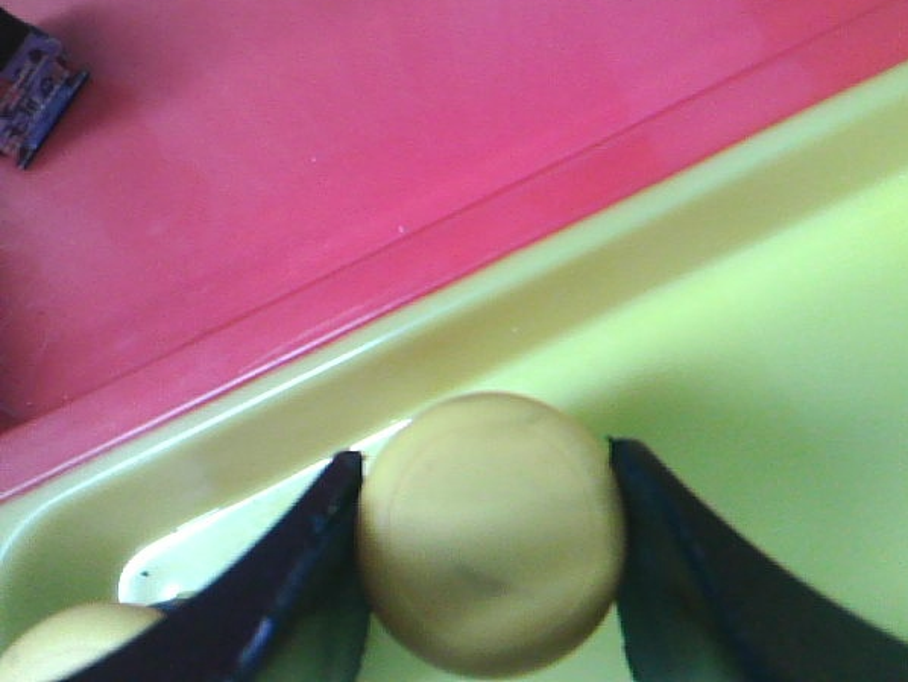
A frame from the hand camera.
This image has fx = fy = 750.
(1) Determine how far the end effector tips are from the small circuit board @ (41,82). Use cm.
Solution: 16.9
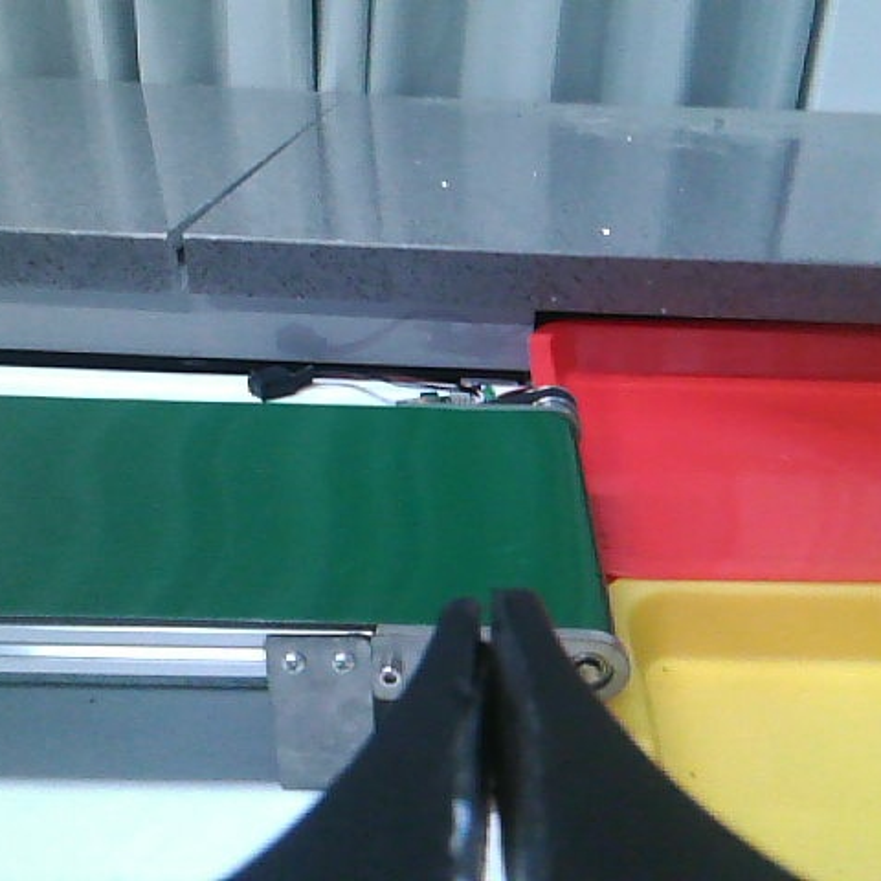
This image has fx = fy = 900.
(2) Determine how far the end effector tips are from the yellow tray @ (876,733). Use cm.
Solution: 27.6
